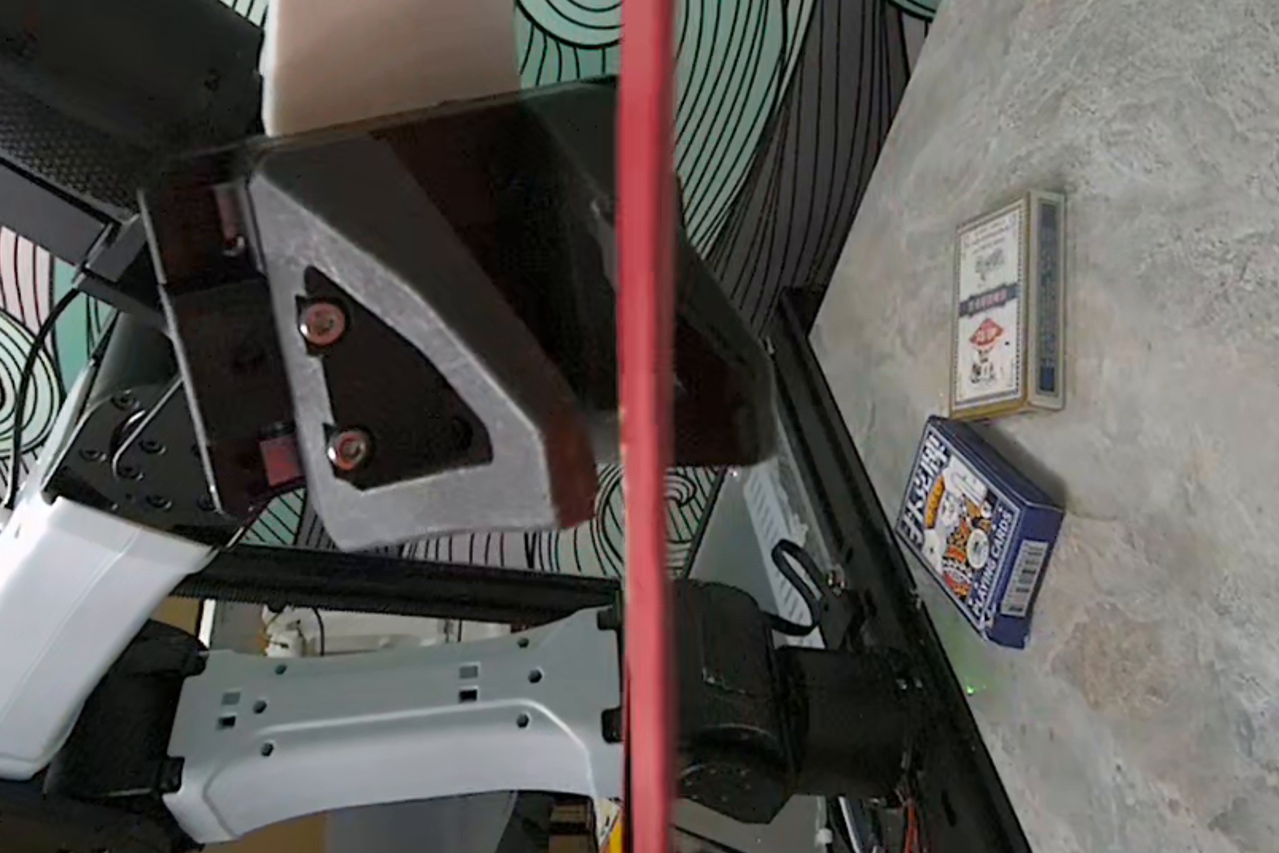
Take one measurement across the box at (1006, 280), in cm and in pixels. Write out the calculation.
Actual span ~ 8.7 cm
Opposite edges: (1006, 204), (1006, 414)
Span in pixels = 414 - 204 = 210 px
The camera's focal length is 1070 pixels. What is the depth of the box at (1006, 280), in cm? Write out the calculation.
Depth = focal length * actual span / span in pixels = 1070 * 8.7 / 210 = 44.3 cm
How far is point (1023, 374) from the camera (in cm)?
44.6
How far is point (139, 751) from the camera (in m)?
0.452
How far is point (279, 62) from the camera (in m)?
0.196
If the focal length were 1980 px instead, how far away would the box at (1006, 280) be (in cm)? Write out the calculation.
Depth = focal length * actual span / span in pixels = 1980 * 8.7 / 210 = 82.0 cm
